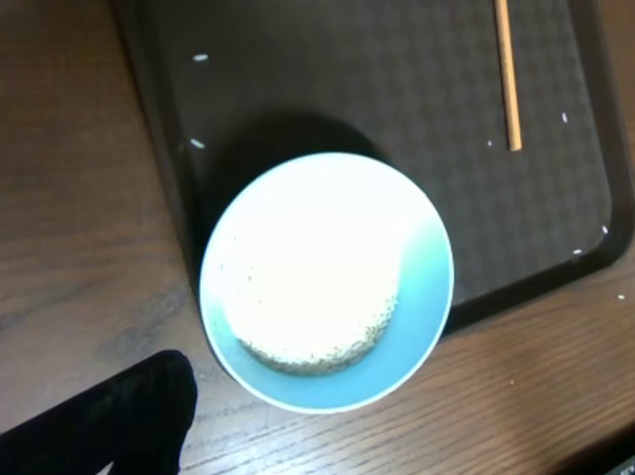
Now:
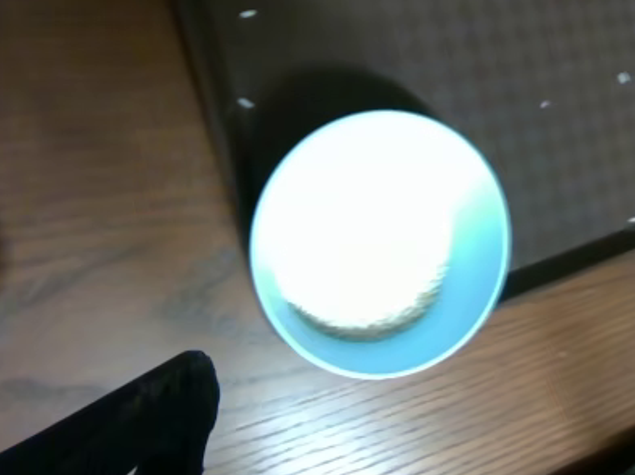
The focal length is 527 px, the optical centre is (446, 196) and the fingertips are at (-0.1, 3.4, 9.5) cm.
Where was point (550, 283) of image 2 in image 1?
[495, 315]
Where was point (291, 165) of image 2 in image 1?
[244, 203]
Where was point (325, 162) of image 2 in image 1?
[276, 201]
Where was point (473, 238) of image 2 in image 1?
[421, 273]
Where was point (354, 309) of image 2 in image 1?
[301, 343]
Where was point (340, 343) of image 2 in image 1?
[289, 378]
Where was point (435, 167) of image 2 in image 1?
[383, 205]
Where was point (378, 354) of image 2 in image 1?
[328, 388]
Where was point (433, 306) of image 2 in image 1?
[381, 339]
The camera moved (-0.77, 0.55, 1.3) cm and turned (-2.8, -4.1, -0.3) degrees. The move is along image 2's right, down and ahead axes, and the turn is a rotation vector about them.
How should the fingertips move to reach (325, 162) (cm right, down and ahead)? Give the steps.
Match in image 1: (276, 201)
Lens distortion: small
Without the rotation = (276, 201) rotated by (2.8, 4.1, 0.3) degrees = (317, 175)
Shift in y = 175 - 162 = 13 px
Pixels from centre = 175 - 196 = -21 px
Depth = (focal length * move down - pixels from centre * move ahead) / shift = (527 * 0.55 - (-21) * 1.3) / 13 = (289.85 - (-27.3)) / 13 = 317.15 / 13 = 24.4 cm
Right of the camera = (x - centre x) * depth / focal length = (325 - 446) * 24.4 / 527 = -5.6 cm
Down from the camera = (y - centre y) * depth / focal length = (162 - 196) * 24.4 / 527 = -1.6 cm
Offset = (right, down, depth) - fingertips = (-5.6, -1.6, 24.4) - (-0.1, 3.4, 9.5) = (-5.5, -5.0, 14.9) cm
Between the fingers? no
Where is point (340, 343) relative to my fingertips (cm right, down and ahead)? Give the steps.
Match in image 1: (289, 378)
Lens distortion: small
Without the rotation = (289, 378) rotated by (2.8, 4.1, 0.3) degrees = (330, 346)
Shift in x = 330 - 340 = -10 px
Pixels from centre = 330 - 446 = -116 px
Depth = (focal length * move right - pixels from centre * move ahead) / shift = (527 * (-0.77) - (-116) * 1.3) / (-10) = (-405.79 - (-150.8)) / (-10) = -254.99 / (-10) = 25.5 cm
Right of the camera = (x - centre x) * depth / focal length = (340 - 446) * 25.5 / 527 = -5.1 cm
Down from the camera = (y - centre y) * depth / focal length = (343 - 196) * 25.5 / 527 = 7.1 cm
Offset = (right, down, depth) - fingertips = (-5.1, 7.1, 25.5) - (-0.1, 3.4, 9.5) = (-5.0, 3.7, 16.0) cm
Between the fingers? no
